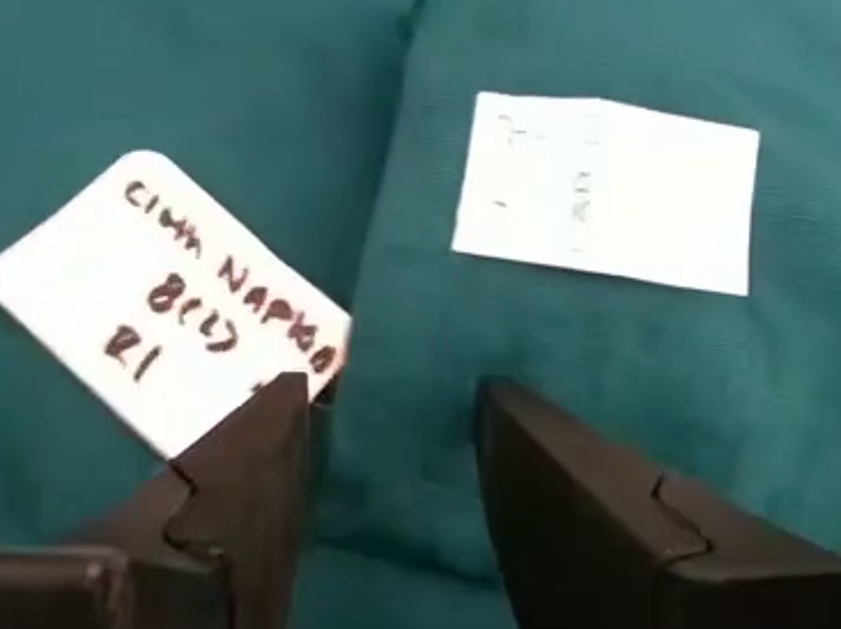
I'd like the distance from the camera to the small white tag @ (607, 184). approx. 11.1 cm
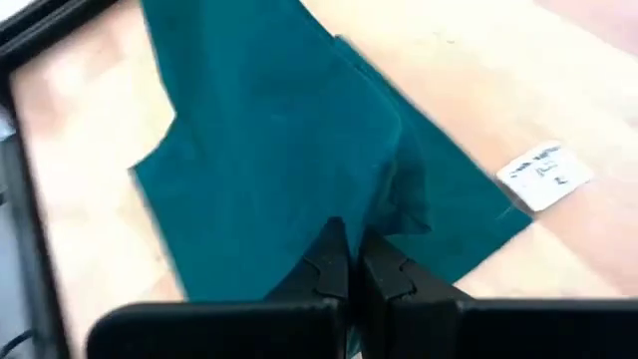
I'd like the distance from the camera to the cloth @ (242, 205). approx. 26.9 cm
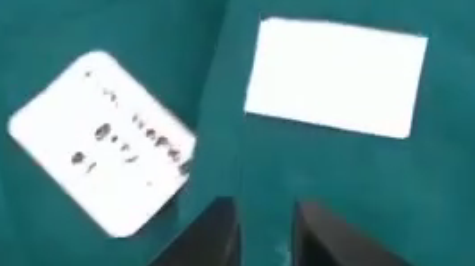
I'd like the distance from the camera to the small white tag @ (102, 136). approx. 17.2 cm
